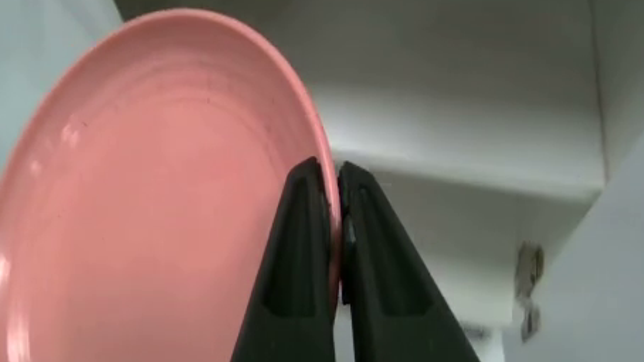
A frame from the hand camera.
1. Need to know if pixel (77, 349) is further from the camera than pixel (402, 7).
no
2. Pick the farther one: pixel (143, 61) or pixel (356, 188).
pixel (143, 61)
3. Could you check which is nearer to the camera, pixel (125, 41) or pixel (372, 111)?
pixel (125, 41)
